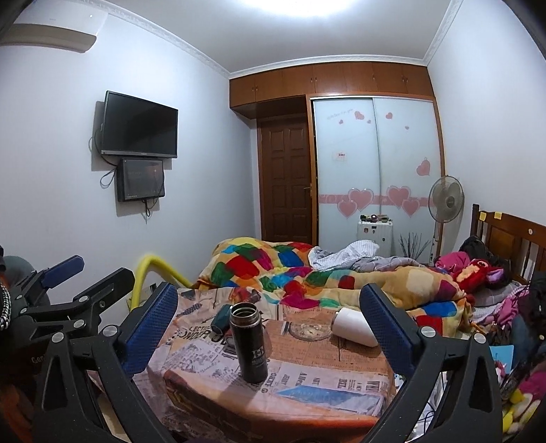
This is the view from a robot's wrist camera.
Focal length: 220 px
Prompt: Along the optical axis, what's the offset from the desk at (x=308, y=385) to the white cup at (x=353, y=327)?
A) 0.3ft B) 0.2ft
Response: A

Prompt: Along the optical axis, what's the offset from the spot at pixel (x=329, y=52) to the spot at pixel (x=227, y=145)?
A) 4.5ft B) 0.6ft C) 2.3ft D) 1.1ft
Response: C

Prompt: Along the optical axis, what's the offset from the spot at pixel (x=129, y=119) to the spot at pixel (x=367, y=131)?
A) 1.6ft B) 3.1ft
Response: B

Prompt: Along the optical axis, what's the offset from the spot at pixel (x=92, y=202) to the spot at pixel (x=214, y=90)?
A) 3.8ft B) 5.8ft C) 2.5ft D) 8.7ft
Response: A

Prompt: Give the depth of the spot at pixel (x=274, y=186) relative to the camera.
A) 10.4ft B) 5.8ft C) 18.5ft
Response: A

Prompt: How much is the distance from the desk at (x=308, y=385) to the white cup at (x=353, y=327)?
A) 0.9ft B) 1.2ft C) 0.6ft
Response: C

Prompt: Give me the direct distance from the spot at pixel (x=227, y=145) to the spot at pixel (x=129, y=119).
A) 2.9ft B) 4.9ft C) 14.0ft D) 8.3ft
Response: B

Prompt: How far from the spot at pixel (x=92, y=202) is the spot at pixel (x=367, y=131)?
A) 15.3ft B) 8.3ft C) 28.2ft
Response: B

